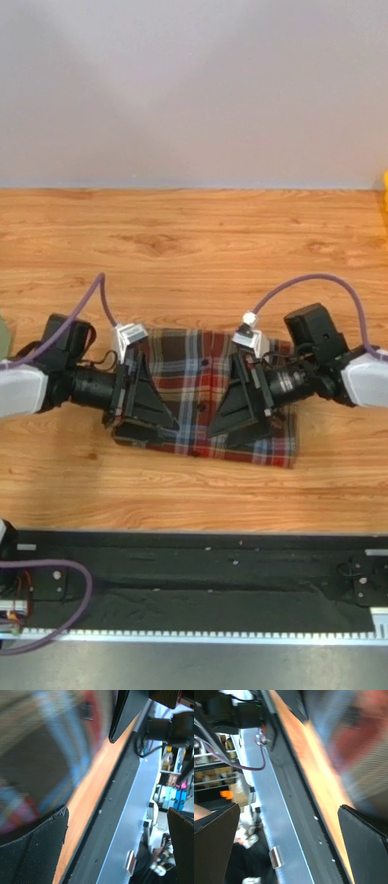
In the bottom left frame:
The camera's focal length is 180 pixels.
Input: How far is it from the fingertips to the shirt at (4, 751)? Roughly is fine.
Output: 4 in.
